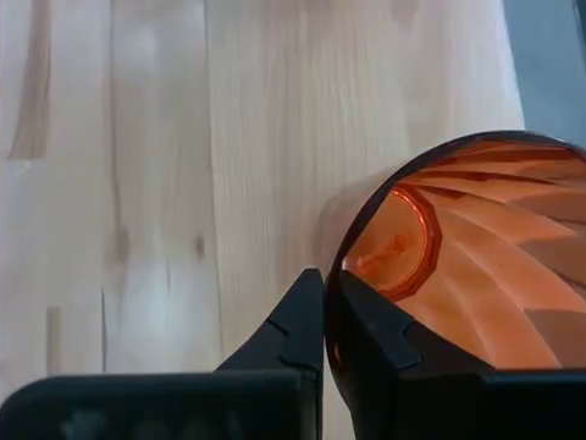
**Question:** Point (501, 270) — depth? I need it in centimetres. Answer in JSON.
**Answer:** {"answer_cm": 14.0}

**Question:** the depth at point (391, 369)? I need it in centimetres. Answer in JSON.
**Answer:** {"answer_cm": 6.2}

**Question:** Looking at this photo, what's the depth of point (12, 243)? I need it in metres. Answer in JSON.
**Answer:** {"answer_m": 0.337}

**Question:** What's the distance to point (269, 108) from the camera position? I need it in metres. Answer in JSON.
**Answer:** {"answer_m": 0.233}

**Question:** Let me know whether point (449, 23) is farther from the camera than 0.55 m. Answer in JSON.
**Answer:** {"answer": false}

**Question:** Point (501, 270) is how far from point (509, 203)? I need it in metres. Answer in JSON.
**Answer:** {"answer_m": 0.024}

